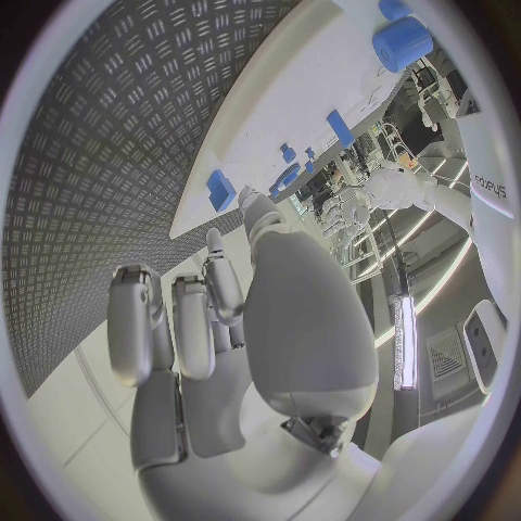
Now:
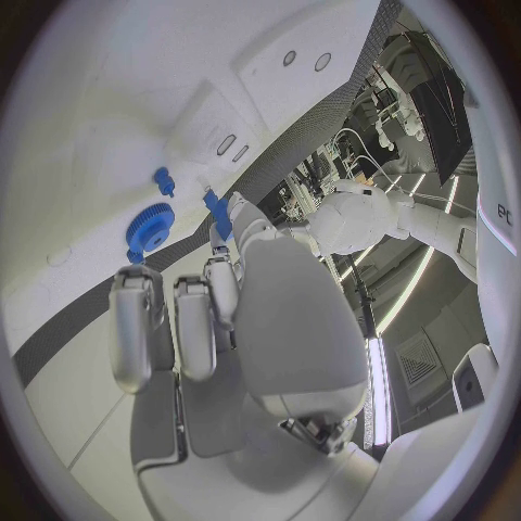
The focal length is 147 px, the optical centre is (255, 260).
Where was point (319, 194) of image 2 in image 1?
[365, 170]
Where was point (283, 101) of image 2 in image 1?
[353, 120]
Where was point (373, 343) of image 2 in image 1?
[406, 302]
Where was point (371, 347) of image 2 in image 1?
[404, 305]
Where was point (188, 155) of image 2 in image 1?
[316, 143]
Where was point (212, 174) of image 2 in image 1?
[315, 152]
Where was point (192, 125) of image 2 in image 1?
[325, 133]
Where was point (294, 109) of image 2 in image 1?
[356, 121]
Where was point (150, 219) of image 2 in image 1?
[293, 169]
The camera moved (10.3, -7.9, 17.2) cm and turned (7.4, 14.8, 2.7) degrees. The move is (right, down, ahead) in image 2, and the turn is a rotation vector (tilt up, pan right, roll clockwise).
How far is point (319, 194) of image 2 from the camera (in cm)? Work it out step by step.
Same point in image 1: (365, 170)
Lens distortion: too large to triangulate
Depth ~ 67.3 cm
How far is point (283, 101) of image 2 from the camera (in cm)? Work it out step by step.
Same point in image 1: (353, 120)
Lens distortion: too large to triangulate
Depth ~ 12.3 cm
